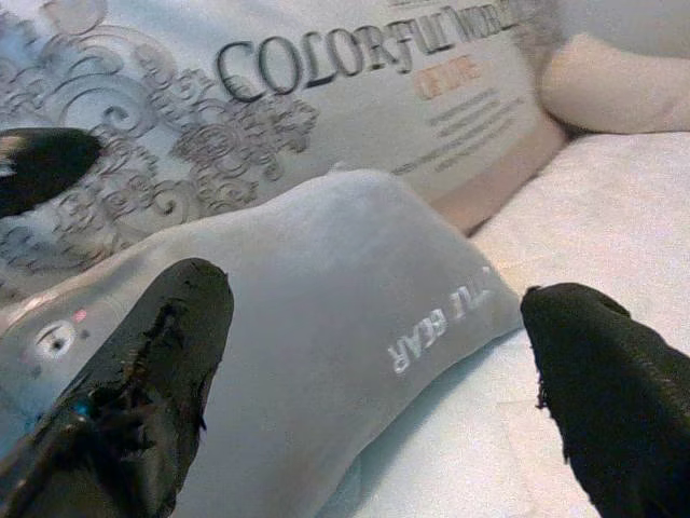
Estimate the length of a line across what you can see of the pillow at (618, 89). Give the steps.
Actual size ≈ 16.4 cm
Opposite edges: (608, 132), (628, 52)
Size in pixels = √((628 − 608)² + (132 − 52)²) = 82 px
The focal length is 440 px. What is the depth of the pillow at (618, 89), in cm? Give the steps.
Depth = focal length × actual size ÷ size in pixels = 440 × 16.4 ÷ 82 = 88.0 cm
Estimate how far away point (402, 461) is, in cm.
33.0
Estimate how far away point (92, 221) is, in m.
0.311
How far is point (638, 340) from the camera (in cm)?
7.2
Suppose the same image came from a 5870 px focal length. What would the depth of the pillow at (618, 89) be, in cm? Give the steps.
Depth = focal length × actual size ÷ size in pixels = 5870 × 16.4 ÷ 82 = 1174.0 cm
